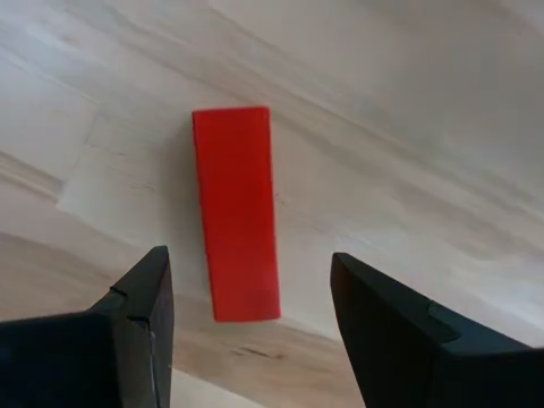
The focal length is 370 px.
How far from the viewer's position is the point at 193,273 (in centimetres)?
14.7

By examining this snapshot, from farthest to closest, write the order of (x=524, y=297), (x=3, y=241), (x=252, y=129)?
(x=524, y=297), (x=3, y=241), (x=252, y=129)

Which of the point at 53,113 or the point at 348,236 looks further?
the point at 348,236

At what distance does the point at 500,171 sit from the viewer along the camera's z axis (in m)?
0.146

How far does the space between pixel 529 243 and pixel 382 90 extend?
90 millimetres

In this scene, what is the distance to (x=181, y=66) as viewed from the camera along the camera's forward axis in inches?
4.91

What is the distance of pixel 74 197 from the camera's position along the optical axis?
0.134m

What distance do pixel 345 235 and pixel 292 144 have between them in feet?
0.138

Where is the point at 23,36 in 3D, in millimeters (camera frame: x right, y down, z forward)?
(-84, -56, 117)

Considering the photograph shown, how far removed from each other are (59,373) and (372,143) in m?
0.123

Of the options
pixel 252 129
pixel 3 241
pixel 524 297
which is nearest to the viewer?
pixel 252 129

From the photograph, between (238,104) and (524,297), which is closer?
(238,104)

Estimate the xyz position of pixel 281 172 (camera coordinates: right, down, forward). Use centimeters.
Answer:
(0.3, -1.2, 13.8)

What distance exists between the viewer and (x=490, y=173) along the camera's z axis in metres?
0.145

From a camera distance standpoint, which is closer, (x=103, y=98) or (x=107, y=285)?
(x=103, y=98)

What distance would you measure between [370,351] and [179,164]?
0.090 m

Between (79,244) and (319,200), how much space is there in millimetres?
95

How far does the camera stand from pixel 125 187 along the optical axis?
134mm

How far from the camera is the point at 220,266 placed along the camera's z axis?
0.126 meters

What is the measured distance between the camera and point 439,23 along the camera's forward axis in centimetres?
12.8

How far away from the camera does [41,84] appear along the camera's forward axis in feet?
0.399

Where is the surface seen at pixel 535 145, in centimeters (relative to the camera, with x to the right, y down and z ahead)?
(9.9, -2.2, 14.4)

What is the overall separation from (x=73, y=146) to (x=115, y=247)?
0.041m
